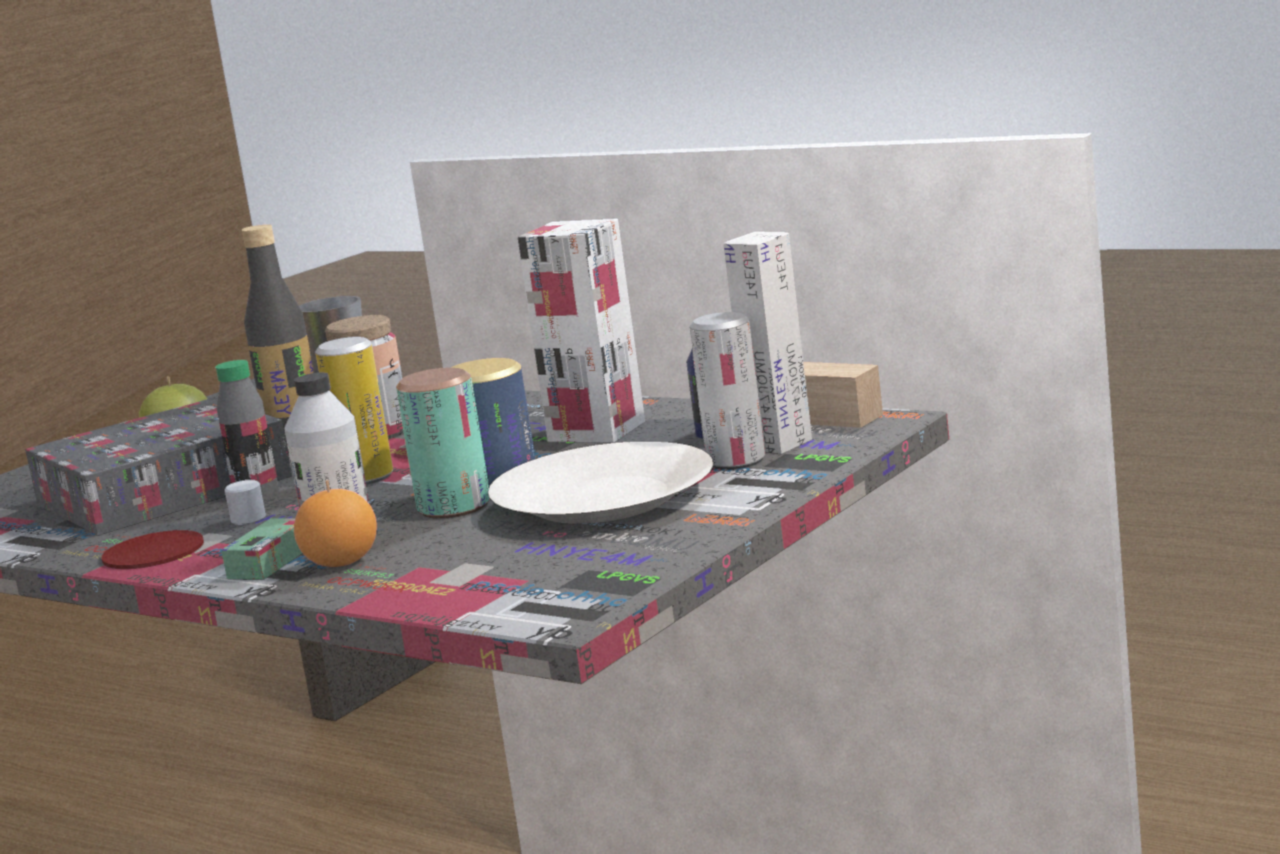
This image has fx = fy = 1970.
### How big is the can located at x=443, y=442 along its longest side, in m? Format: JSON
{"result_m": 0.13}

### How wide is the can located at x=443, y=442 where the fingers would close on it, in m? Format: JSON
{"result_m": 0.06}

